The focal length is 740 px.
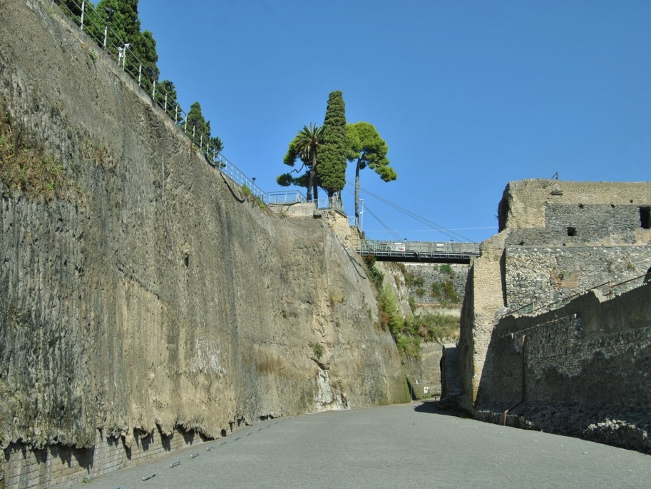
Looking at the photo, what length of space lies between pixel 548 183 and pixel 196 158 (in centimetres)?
1583

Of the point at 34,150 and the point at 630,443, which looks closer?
the point at 34,150

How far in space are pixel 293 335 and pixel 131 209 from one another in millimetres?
16110

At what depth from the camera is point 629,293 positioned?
1545cm

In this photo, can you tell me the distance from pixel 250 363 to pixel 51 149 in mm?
13423

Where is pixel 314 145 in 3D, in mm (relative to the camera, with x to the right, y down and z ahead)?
(-691, -6336, 47903)

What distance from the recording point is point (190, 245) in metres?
18.9

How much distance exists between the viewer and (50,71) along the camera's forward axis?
1211 centimetres

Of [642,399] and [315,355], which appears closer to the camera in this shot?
[642,399]

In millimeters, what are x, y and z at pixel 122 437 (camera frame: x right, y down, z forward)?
(-3382, 3226, 12401)

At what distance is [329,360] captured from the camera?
105 feet

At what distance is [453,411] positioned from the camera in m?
30.2

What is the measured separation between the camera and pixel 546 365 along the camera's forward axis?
66.3ft

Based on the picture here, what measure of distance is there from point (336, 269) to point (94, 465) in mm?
24111

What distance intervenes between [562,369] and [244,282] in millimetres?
10830

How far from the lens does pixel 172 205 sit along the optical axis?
18118 mm

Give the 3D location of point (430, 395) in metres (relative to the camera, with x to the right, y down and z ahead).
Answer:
(6.86, 9.89, 48.73)

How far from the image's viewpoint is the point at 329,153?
46.3 metres

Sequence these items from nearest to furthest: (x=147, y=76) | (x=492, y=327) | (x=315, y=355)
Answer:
1. (x=147, y=76)
2. (x=492, y=327)
3. (x=315, y=355)

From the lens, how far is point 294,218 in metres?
34.5

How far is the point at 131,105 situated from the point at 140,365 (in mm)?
5930

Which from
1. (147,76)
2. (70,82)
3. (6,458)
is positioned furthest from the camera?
(147,76)

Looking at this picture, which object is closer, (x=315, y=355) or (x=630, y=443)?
(x=630, y=443)
